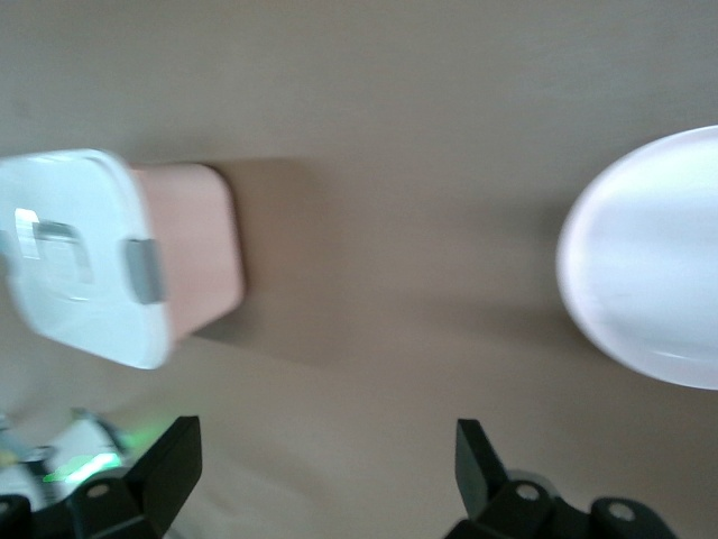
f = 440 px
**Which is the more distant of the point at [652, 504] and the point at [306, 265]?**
the point at [306, 265]

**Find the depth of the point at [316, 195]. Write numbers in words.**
forty-eight centimetres

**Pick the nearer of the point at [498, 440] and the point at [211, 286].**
the point at [498, 440]

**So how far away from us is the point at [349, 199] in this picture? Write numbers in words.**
forty-five centimetres

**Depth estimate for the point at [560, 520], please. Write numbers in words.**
ten centimetres

